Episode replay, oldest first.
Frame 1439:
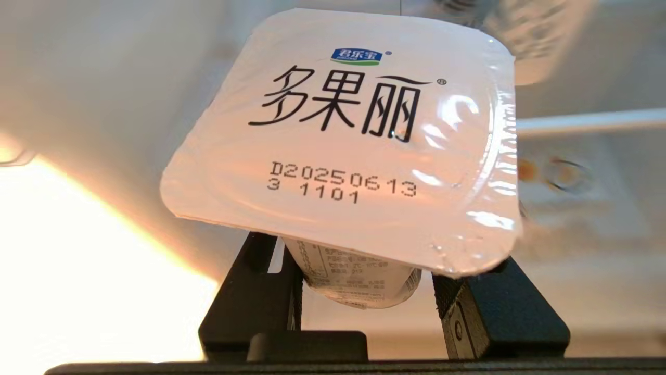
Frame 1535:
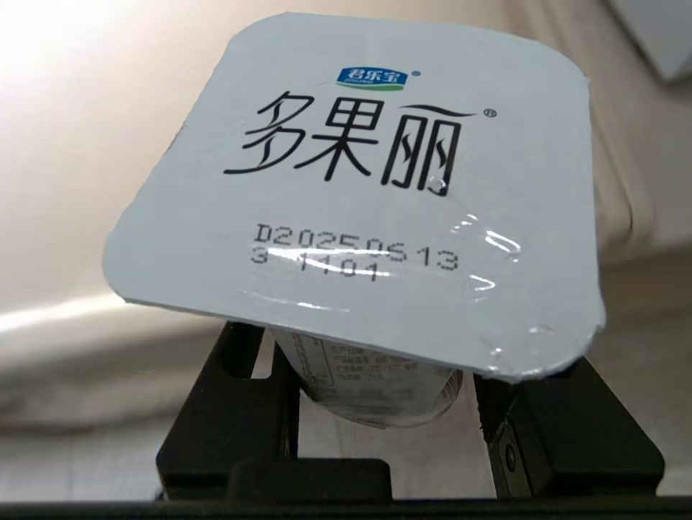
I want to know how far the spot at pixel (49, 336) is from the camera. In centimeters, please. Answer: 31.0
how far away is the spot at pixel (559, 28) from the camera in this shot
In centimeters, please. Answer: 33.2
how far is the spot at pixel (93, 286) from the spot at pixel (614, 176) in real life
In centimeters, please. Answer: 35.0
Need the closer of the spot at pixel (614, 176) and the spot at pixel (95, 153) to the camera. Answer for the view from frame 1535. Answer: spot at pixel (614, 176)
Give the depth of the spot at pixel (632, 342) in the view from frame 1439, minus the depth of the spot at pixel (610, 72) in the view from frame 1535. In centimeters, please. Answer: -7.3
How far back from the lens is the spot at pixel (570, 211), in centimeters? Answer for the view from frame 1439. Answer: 33.2
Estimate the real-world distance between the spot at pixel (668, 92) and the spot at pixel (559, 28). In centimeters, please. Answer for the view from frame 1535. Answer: 9.6
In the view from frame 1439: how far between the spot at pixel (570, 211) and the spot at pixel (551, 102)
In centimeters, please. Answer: 11.9
